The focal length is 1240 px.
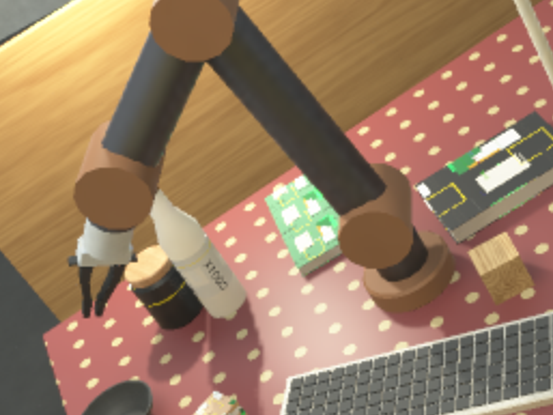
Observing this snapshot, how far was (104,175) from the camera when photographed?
56.19 inches

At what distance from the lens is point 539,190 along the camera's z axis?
5.305 ft

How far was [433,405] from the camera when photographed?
140.5 centimetres

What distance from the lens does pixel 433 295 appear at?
1.56 metres

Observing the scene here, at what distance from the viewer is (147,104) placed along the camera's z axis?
1406 mm

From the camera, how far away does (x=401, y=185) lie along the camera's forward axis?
1.54 m

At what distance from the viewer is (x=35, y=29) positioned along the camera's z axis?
1995 mm

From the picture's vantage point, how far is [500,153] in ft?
5.52

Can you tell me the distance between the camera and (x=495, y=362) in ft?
4.61
